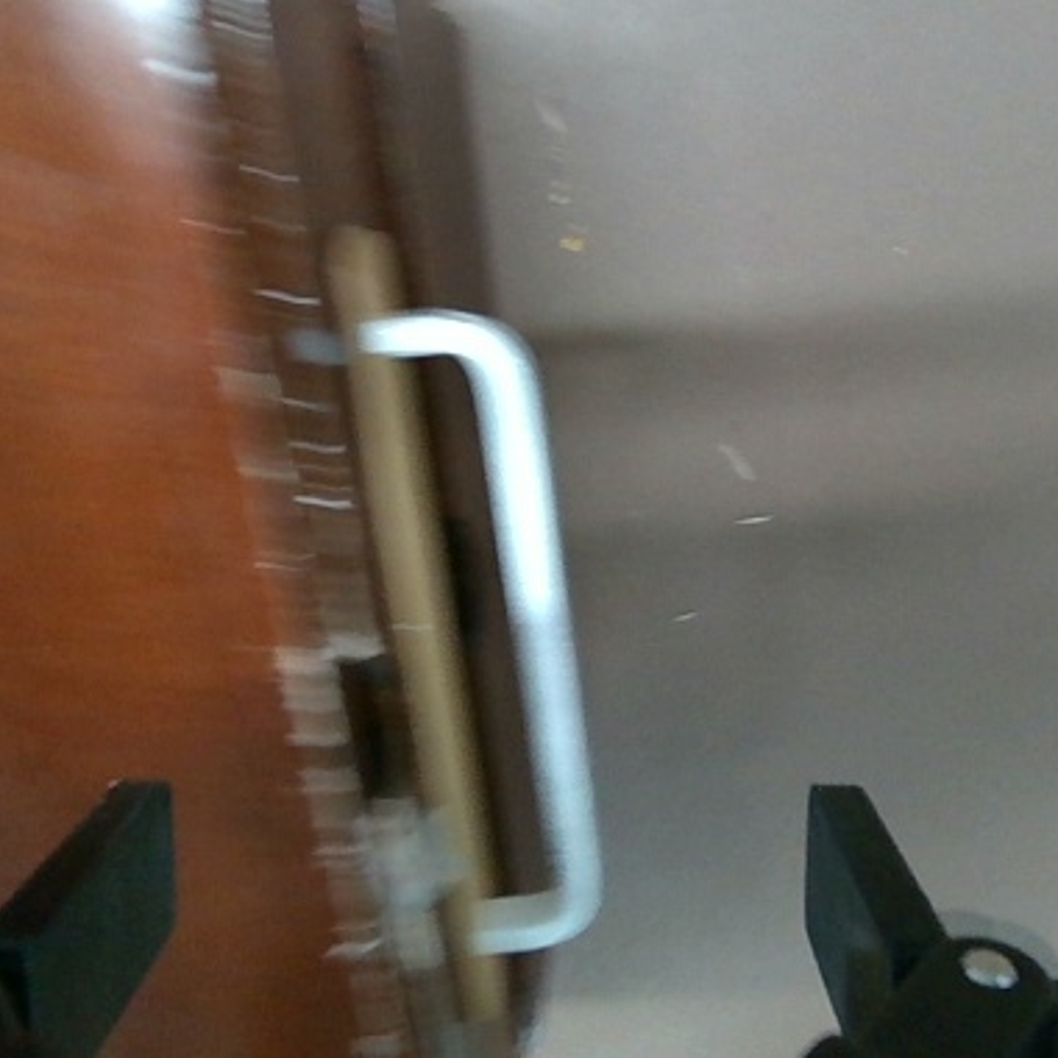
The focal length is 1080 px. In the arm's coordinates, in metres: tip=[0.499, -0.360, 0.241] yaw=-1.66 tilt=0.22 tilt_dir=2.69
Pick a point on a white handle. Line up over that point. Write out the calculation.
White handle: at (535, 920)
Going straight down, the gripper lands at: (544, 562)
Offset right in the picture ≈ -0.004 m
Offset up in the picture ≈ -0.091 m
Picture right, in the arm's axes = (cos(yaw), sin(yaw)) = (cos(-1.66), sin(-1.66)) = (-0.089, -0.996)
Picture up, in the arm's axes = (-sin(yaw), cos(yaw)) = (0.996, -0.089)
Move = offset right × picture right + offset up × picture up = -0.004 × (-0.089, -0.996) + (-0.091) × (0.996, -0.089) = (-0.090, 0.012) m
Target = tip + move = (0.499, -0.360) + (-0.090, 0.012) = (0.409, -0.348) m
Distance to move = √((-0.090)² + 0.012²) = 0.091 m
Lined up before the move (within 0.02 m)? 0.091 ≥ 0.02, so no
